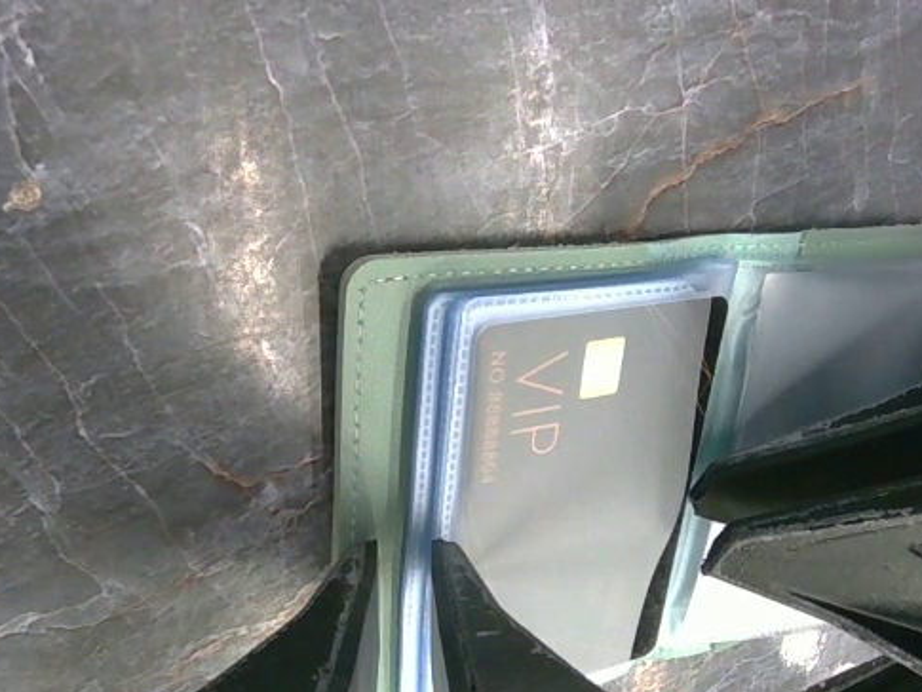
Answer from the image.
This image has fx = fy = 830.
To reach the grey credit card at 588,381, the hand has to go right.
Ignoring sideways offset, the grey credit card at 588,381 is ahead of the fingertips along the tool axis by 0.023 m.
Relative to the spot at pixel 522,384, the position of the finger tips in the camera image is lower.
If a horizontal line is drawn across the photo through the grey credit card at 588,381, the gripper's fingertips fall below it.
